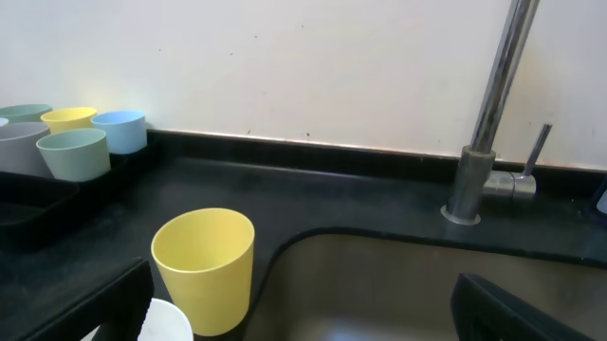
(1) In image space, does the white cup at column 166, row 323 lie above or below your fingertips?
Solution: below
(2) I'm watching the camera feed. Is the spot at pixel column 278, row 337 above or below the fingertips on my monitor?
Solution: below
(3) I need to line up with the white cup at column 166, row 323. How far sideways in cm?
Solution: 8.0 centimetres to the left
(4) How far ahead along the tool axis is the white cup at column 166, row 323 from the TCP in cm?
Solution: 4.2 centimetres
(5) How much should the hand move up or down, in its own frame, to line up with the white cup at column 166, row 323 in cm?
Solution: 8.8 centimetres down
